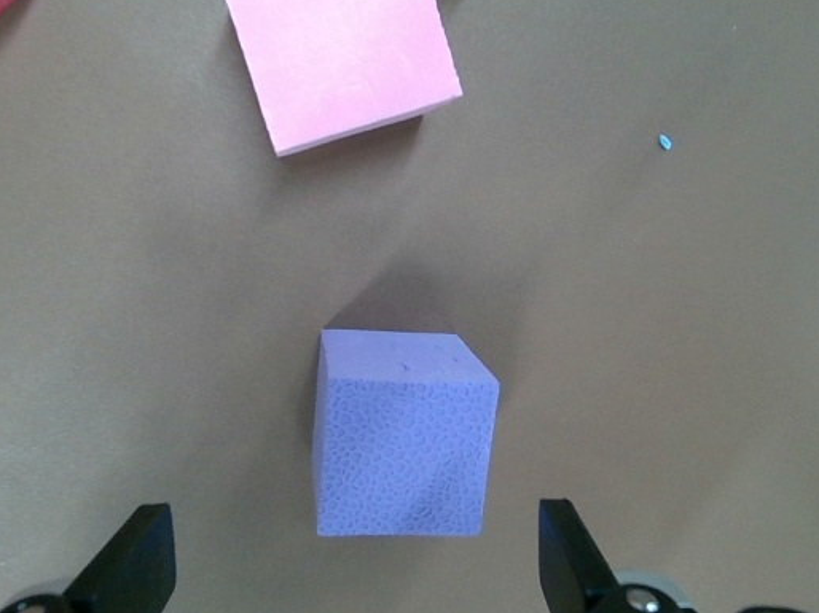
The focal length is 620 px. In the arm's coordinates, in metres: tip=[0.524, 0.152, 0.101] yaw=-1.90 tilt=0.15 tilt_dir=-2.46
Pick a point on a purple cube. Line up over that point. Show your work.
Purple cube: pixel (405, 432)
Spot straight below the gripper: (346, 432)
Error right in the image: about 0.021 m
Error up in the image: about -0.001 m
Image right, in the arm's axes = (cos(yaw), sin(yaw)) = (cos(-1.90), sin(-1.90)) = (-0.323, -0.946)
Image up, in the arm's axes = (-sin(yaw), cos(yaw)) = (0.946, -0.323)
Move = error right * image right + error up * image up = 0.021 * (-0.323, -0.946) + (-0.001) * (0.946, -0.323) = (-0.008, -0.020) m
Goal = tip + move = (0.524, 0.152) + (-0.008, -0.020) = (0.516, 0.132) m
Distance to move = sqrt((-0.008)^2 + (-0.020)^2) = 0.022 m
Lined up before moving (within 0.02 m)? 0.022 >= 0.02, so no
